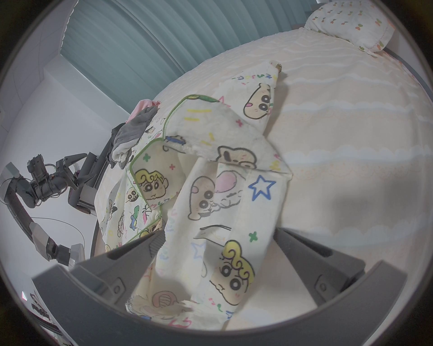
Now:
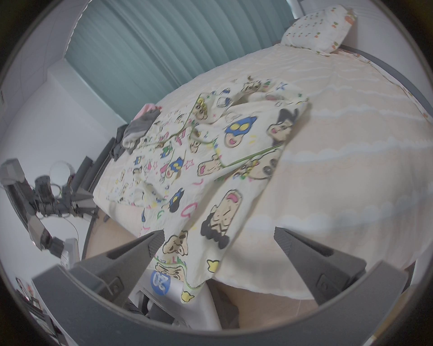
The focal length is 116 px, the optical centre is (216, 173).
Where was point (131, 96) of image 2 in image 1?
[132, 86]
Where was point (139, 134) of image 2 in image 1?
[130, 144]
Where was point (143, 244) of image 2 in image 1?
on the gripper
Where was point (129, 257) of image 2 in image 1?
on the gripper
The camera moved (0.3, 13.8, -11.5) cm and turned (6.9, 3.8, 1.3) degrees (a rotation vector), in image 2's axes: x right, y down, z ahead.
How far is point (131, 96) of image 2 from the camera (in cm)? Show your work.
In image 1: (132, 86)
Lens distortion: too large to triangulate
Depth by eye ≈ 156.7 cm
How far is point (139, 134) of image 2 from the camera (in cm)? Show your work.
In image 1: (130, 144)
Lens distortion: too large to triangulate
Depth by eye ≈ 53.1 cm
